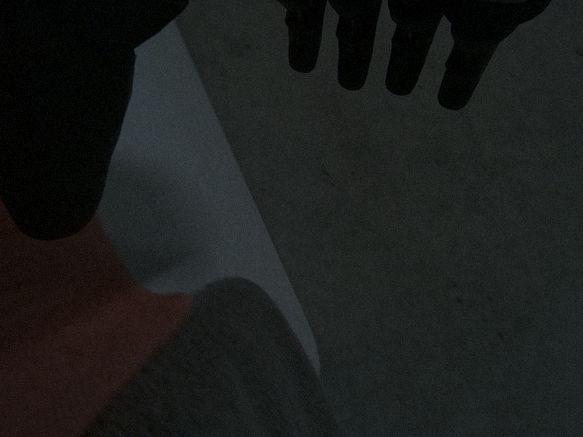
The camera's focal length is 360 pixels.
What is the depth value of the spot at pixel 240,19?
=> About 48.2 centimetres.
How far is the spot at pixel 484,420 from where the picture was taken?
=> About 52.4 centimetres.
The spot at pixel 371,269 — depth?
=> About 51.4 centimetres.
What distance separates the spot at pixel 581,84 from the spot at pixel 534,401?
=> About 43.2 centimetres.
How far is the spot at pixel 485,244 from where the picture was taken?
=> About 48.4 centimetres.
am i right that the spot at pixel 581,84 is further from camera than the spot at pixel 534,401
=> No.
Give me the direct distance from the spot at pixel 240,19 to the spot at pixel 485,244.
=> About 45.1 centimetres.
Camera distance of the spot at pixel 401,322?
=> About 52.1 centimetres.
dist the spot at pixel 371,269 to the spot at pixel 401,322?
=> About 9.2 centimetres.
